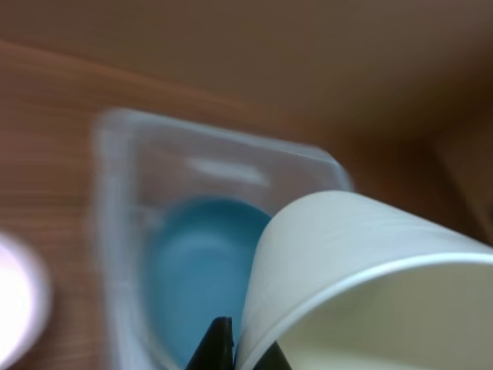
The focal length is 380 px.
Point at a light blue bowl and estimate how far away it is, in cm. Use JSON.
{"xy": [203, 245], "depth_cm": 41.1}
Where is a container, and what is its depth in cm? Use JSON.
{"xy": [169, 159], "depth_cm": 37.1}
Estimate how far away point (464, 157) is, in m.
0.961
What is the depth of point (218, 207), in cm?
40.9
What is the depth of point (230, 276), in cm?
41.5
